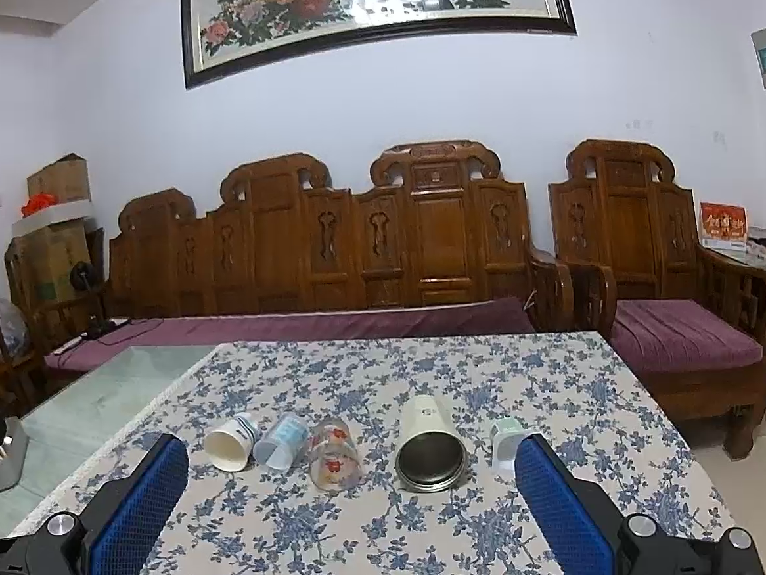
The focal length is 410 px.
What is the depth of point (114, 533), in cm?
6.9
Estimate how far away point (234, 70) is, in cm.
155.6
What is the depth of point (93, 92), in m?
1.752
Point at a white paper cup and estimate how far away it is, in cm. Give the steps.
Position in the image: (227, 445)
Edges: (221, 425), (247, 462)
Size in pixels = sqrt((247 - 221)^2 + (462 - 425)^2) = 45 px
True size: about 6.5 cm
Distance from the camera = focal length * true size / size in pixels = 410 * 6.5 / 45 = 59.2 cm
